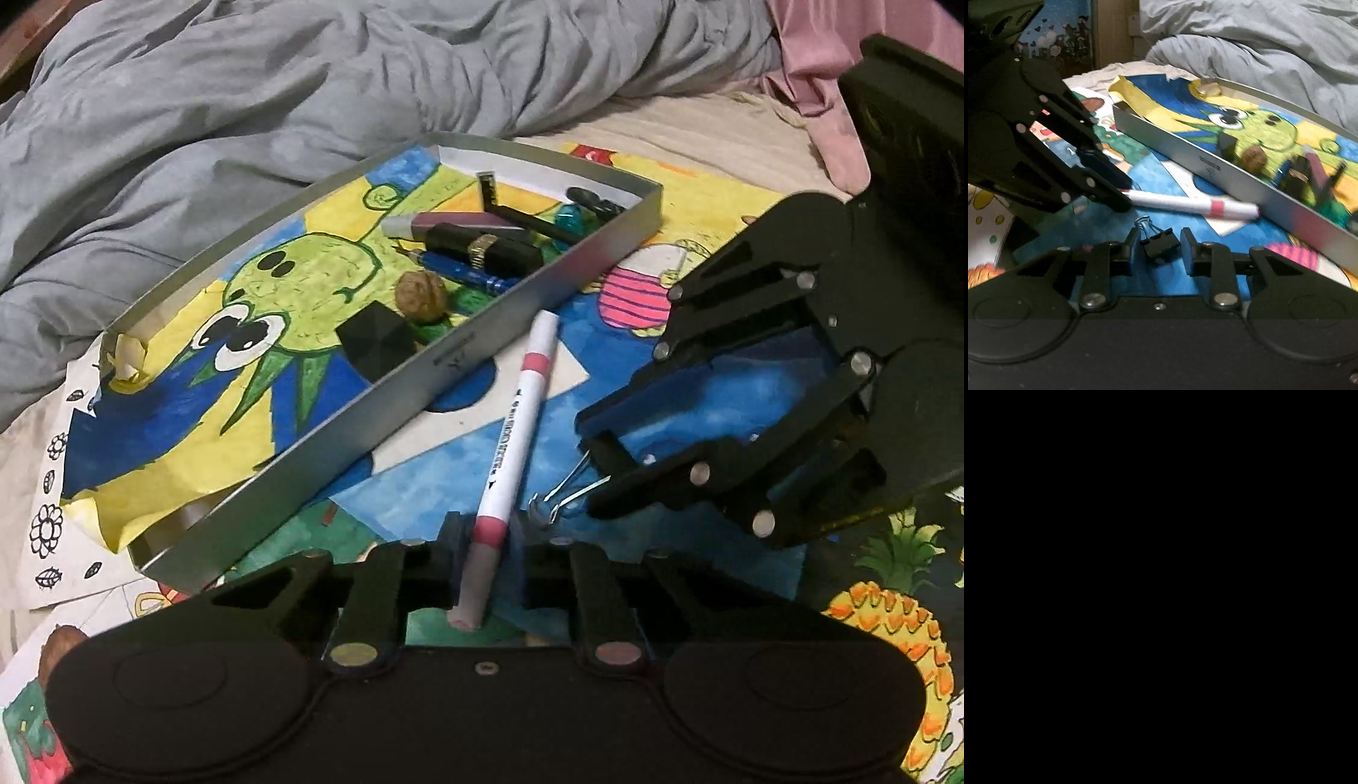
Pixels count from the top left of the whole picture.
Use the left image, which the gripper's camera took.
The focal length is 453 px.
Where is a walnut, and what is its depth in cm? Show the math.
Pixel: (423, 296)
Endpoints: (395, 303), (448, 292)
Span in the image = sqrt((448 - 395)^2 + (303 - 292)^2) = 54 px
Real span: about 2.9 cm
Distance = focal length * real span / span in the image = 453 * 2.9 / 54 = 24.3 cm
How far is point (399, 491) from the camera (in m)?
0.19
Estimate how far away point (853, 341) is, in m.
0.09
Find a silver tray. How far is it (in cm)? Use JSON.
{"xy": [483, 356], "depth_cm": 21.5}
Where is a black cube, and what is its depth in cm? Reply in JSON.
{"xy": [373, 337], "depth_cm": 21.4}
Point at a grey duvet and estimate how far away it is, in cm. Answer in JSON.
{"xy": [300, 91], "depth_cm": 32.1}
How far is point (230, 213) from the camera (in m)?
0.31
